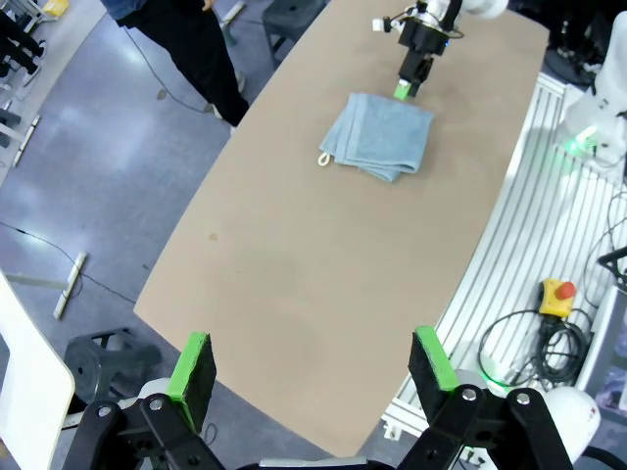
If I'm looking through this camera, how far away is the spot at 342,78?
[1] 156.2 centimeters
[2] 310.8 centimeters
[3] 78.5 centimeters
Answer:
3
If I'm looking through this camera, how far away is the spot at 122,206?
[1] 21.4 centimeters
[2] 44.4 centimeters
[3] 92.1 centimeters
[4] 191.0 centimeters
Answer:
4
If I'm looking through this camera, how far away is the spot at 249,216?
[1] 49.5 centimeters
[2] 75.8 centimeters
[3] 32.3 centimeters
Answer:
2
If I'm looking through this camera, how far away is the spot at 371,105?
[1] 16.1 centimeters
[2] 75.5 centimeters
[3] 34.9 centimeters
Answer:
2
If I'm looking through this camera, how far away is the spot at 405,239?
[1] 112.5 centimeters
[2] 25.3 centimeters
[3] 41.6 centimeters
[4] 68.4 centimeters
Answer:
4
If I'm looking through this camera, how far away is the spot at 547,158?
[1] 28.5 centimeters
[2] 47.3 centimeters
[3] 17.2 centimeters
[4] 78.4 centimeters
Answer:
4
